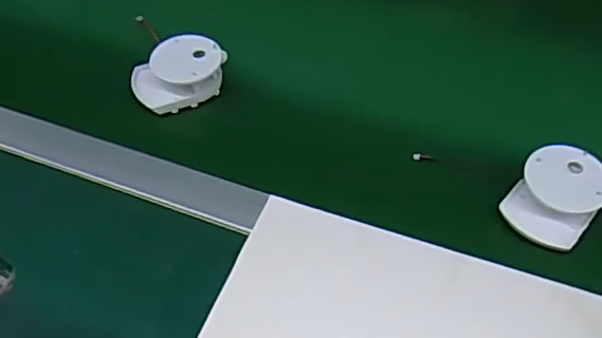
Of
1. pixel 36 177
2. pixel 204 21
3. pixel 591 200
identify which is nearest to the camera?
pixel 591 200

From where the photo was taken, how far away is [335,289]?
1.593ft

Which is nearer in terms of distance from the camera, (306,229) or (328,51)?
(306,229)

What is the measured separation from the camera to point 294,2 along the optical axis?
3.621ft

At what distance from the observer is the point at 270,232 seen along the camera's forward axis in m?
0.491

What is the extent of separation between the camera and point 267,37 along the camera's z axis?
1128mm

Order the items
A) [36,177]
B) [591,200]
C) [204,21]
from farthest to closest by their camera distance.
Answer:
[204,21] → [36,177] → [591,200]

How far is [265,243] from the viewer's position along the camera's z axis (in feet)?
1.596

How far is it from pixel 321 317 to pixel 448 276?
0.330 ft

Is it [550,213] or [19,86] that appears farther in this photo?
[19,86]

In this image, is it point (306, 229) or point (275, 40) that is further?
point (275, 40)

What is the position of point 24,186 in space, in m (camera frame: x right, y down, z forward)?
(-0.230, 0.015, 0.543)

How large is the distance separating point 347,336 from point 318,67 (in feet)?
2.409

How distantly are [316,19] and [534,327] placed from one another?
2.514 feet

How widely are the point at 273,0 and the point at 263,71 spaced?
4.91 inches

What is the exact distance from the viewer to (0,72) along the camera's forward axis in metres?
1.148

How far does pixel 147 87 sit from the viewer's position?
0.587 m

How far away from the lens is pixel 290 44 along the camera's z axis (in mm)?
1134

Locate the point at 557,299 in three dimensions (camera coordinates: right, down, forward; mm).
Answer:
(183, 94, 458)

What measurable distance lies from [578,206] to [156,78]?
1.212 feet

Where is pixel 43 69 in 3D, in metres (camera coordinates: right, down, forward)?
(-0.452, -0.176, 1.143)

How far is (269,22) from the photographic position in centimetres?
111.7

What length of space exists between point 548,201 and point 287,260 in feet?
0.663
